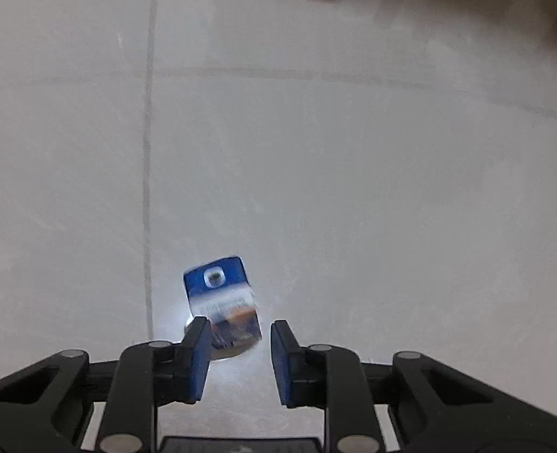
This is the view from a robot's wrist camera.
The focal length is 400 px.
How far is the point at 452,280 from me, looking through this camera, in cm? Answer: Close to 43.6 centimetres.
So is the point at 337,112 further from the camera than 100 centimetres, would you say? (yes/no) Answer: No
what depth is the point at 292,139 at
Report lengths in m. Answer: About 0.470 metres from the camera.
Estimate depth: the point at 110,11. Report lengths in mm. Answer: Somewhere near 518 millimetres.
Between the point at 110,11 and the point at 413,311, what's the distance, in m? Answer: That's roughly 0.591 metres.
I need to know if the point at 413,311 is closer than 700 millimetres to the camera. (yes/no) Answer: Yes
